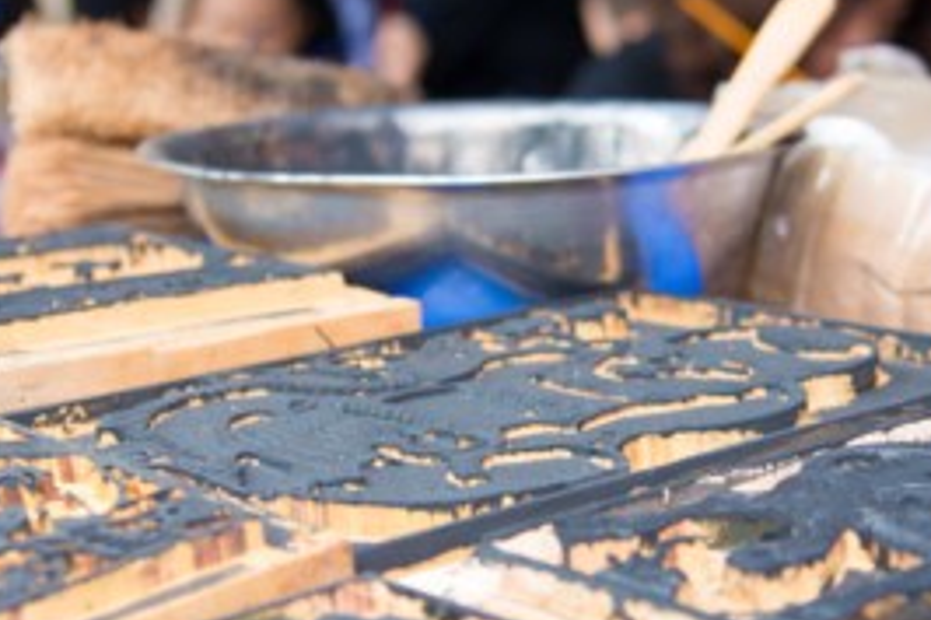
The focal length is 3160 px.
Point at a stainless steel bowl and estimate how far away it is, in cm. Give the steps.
Location: (477, 194)
Opposite edges: (141, 152), (757, 208)
Span in pixels = √((757 - 141)² + (208 - 152)²) = 619 px
Real span ≈ 27.0 cm
Depth = focal length × real span / span in pixels = 3160 × 27.0 / 619 = 137.8 cm
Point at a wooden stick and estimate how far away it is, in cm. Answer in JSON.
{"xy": [764, 68], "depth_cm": 139.5}
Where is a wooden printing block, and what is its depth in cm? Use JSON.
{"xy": [526, 408], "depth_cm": 117.1}
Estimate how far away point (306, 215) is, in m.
1.375
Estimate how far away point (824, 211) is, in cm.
147.8
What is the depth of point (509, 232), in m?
1.341
